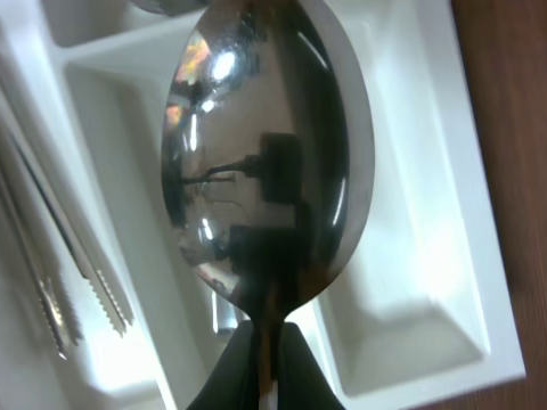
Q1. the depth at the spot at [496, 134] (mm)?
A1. Approximately 274 mm.

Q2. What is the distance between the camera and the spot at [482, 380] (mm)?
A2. Approximately 236 mm.

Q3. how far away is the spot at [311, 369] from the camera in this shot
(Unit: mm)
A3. Approximately 68 mm.

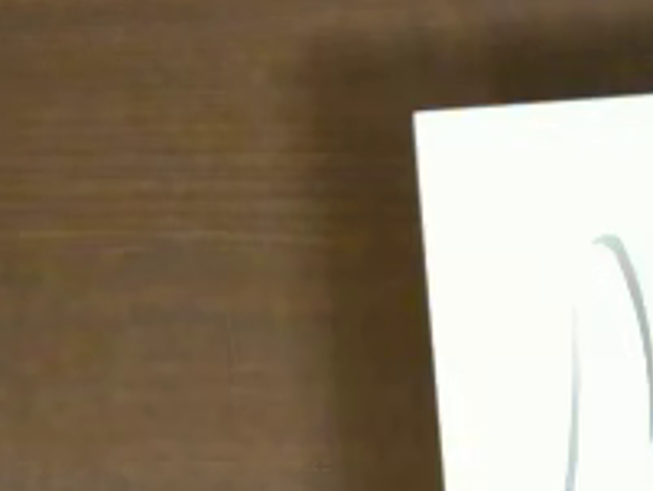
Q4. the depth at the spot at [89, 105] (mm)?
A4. Approximately 407 mm.

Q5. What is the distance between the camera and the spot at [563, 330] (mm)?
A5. Approximately 392 mm.

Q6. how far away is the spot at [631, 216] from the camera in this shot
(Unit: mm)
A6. Approximately 396 mm.

